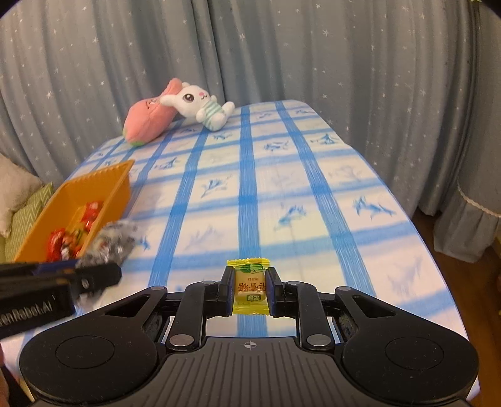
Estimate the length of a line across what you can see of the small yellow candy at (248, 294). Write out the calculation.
Physical span: about 3.5 cm
Edges: (248, 258), (248, 315)
Span in pixels = 315 - 258 = 57 px
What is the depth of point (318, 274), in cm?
24.8
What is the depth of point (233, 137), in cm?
56.0
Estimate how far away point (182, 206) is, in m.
0.39
